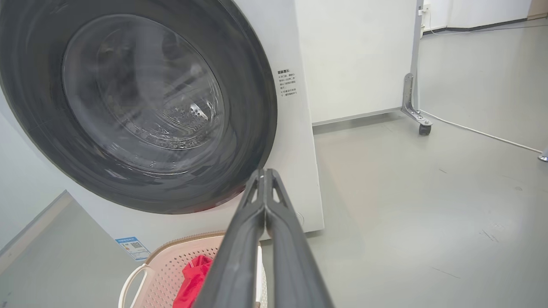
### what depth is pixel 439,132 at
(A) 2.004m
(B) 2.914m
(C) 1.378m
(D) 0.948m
(D)

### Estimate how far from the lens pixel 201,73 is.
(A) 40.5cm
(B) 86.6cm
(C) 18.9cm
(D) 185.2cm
(A)

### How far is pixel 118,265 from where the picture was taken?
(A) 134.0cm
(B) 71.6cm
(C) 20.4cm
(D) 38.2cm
(B)

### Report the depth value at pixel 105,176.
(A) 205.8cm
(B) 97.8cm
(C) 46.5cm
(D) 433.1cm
(C)

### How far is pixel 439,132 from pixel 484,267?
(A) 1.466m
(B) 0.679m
(B)

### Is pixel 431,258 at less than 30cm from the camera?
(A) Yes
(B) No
(B)

